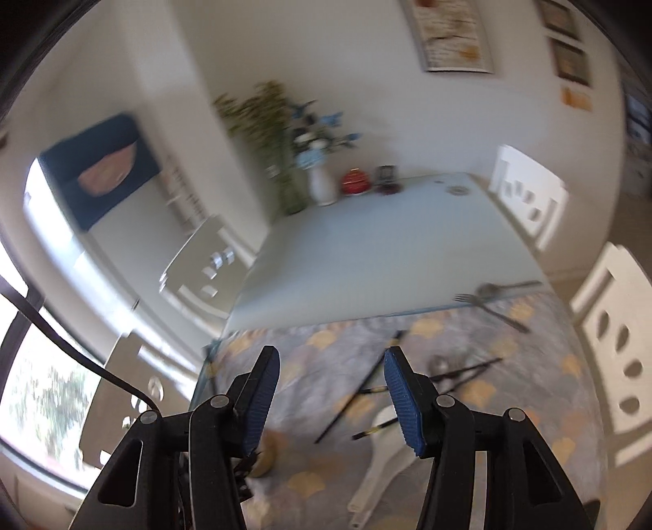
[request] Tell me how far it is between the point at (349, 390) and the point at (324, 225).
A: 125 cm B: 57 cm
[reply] B
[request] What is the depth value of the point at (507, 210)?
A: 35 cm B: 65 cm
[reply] B
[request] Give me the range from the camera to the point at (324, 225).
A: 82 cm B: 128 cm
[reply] A
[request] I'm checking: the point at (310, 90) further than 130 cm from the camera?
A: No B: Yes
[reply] A
